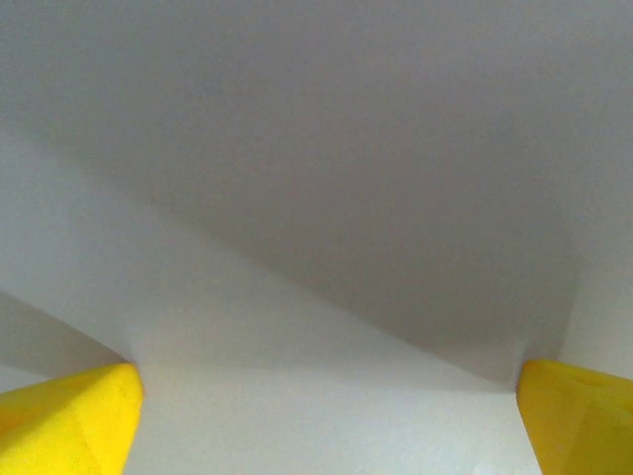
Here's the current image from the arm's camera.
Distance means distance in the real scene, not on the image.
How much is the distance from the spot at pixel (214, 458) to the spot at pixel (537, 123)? 11.0 cm
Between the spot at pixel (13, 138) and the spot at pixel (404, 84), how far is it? 7.0 cm
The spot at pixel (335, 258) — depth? 7.9 cm
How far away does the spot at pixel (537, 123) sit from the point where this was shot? 6.8 cm
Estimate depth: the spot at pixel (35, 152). 7.1 cm
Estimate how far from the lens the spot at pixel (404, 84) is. 6.6 cm
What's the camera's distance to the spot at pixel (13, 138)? 6.9 cm
